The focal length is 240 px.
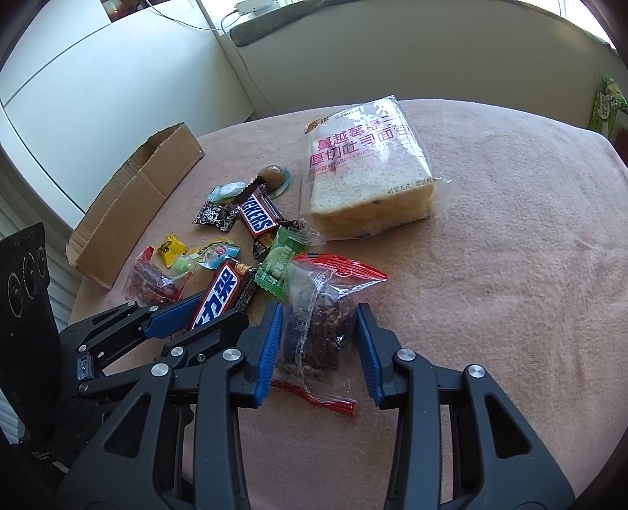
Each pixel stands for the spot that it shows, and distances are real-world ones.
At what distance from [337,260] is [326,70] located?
2.137 ft

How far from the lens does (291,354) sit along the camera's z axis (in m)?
0.10

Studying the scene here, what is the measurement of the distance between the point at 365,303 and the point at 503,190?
138 millimetres

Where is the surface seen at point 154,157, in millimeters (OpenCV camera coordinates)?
(-211, -119, 250)

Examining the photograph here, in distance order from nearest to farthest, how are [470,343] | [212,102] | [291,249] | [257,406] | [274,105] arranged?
[257,406], [470,343], [291,249], [212,102], [274,105]

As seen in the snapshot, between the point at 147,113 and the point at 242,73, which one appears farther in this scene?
the point at 242,73

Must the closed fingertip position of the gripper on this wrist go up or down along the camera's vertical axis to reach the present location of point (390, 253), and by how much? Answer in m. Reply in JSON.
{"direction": "up", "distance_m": 0.033}

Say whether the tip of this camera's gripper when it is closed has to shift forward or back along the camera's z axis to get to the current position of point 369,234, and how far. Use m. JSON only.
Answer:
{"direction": "forward", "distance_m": 0.019}

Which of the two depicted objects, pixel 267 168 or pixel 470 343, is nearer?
pixel 470 343

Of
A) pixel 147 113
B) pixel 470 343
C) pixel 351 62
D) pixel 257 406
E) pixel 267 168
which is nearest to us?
pixel 257 406

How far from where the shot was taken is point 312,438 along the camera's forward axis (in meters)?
0.09

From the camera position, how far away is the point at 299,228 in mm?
162

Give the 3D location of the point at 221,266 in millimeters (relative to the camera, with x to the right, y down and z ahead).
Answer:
(-61, 12, 149)

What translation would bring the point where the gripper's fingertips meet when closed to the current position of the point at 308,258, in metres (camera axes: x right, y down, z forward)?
(-0.005, -0.031, 0.002)

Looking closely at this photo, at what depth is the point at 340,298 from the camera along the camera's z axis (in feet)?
0.34

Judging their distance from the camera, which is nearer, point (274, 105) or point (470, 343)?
point (470, 343)

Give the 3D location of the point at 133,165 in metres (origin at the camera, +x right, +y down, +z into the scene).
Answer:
(-0.349, -0.158, 0.348)

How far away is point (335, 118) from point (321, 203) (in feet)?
0.29

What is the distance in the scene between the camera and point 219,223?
205mm

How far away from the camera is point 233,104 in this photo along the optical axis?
64.6 centimetres

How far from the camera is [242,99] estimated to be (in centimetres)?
67.9

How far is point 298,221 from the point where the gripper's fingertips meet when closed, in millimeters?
68

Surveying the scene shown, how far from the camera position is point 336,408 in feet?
0.31

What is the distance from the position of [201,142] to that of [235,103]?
0.41 m

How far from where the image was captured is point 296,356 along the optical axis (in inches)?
3.97

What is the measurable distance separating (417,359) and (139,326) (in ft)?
0.51

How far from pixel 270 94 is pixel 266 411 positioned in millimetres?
798
